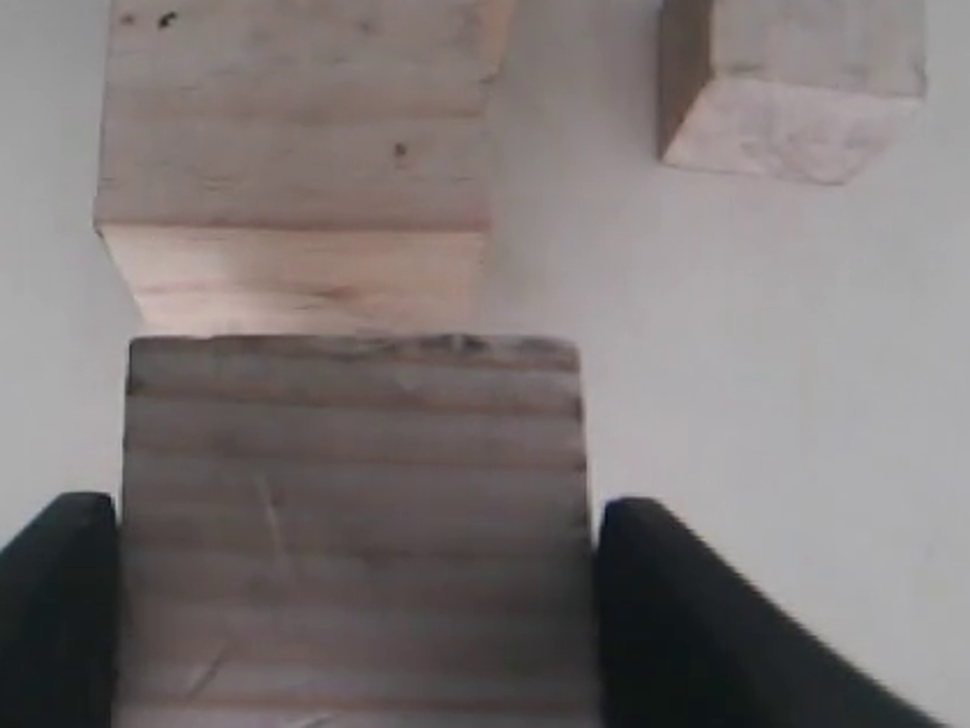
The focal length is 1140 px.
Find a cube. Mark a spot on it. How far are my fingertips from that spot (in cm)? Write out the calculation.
Where the fingertips would meet: at (366, 582), depth ≈ 12.0 cm
Cube: at (795, 8), depth ≈ 20.6 cm
Forward = object depth - fingertip depth = 20.6 - 12.0 = 8.6 cm
Right of the fingertips ≈ 7.8 cm
Down from the fingertips ≈ -7.9 cm
Distance = √(forward² + right² + down²) = √(8.6² + 7.8² + (-7.9)²) = 14.0 cm
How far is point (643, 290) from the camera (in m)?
0.230
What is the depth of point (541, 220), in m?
0.236
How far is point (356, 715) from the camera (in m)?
0.104
